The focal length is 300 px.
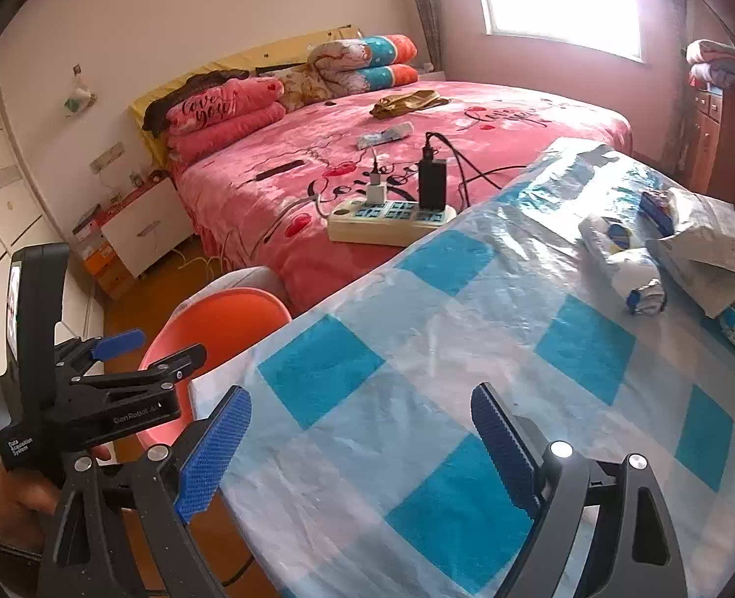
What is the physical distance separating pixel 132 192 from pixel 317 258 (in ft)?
5.736

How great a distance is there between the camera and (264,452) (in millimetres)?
131

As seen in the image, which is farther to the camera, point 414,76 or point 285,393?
point 414,76

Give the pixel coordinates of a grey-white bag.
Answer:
[706,251]

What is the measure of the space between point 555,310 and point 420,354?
0.088 metres

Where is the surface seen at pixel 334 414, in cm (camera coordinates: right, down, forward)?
(-1.6, 5.7, 14.1)

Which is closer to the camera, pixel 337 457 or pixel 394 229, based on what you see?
pixel 337 457

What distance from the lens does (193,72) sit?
1310 millimetres

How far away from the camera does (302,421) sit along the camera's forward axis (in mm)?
141

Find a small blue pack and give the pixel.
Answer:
(657,212)

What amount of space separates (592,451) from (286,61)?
2413 mm

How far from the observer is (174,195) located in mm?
1379

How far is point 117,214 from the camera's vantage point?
46.33 inches

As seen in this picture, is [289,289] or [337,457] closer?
[337,457]

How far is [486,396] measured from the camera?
97mm

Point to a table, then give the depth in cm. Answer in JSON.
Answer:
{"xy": [460, 399], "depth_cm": 13.5}

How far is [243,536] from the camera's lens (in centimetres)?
10.2

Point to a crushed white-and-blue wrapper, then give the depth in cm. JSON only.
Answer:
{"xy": [623, 266], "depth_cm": 14.4}

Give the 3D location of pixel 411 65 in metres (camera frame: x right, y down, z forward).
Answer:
(0.408, -2.146, 2.155)

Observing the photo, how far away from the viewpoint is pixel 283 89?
1326 mm

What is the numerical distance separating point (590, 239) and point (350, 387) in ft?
0.637
